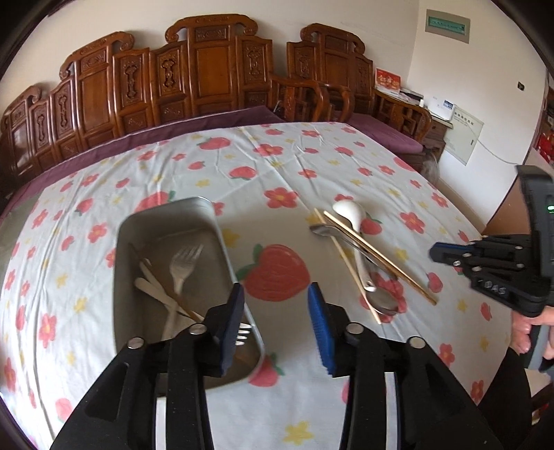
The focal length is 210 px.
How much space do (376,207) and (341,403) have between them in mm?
306

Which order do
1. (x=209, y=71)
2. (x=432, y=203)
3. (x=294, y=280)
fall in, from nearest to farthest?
(x=294, y=280)
(x=432, y=203)
(x=209, y=71)

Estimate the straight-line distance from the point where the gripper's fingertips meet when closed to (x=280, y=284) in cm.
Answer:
10.5

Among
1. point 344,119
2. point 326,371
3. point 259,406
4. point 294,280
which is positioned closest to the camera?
point 259,406

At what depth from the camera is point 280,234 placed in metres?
0.283

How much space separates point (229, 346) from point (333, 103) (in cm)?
105.6

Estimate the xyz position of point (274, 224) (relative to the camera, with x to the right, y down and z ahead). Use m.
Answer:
(-0.002, -0.015, 0.294)

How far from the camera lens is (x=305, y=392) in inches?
6.10

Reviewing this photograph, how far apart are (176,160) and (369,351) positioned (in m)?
0.476

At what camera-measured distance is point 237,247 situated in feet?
0.867

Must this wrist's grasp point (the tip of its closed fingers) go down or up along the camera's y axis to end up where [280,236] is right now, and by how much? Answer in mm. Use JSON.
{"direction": "up", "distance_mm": 33}

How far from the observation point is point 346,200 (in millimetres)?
312

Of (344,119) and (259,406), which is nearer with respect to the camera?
(259,406)

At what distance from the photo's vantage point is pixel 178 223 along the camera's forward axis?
256 mm

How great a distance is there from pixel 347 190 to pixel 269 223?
169 millimetres

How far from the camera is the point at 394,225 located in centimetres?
31.4

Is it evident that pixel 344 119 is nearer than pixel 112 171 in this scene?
No

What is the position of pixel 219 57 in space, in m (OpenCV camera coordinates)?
(-0.309, -0.963, 0.820)

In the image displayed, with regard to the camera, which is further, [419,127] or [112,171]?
[419,127]

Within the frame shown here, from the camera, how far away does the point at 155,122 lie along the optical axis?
895 millimetres

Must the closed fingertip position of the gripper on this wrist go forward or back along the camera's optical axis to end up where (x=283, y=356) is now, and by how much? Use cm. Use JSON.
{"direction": "forward", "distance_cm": 4.8}

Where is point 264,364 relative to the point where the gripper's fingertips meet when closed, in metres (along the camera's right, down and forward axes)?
(-0.011, 0.085, 0.042)

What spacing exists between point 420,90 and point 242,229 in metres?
2.042

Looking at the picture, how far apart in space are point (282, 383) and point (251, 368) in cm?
3.2

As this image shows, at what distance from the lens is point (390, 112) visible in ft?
3.706

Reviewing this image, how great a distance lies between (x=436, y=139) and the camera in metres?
1.171

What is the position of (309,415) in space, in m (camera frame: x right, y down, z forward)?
(0.029, 0.161, 0.138)
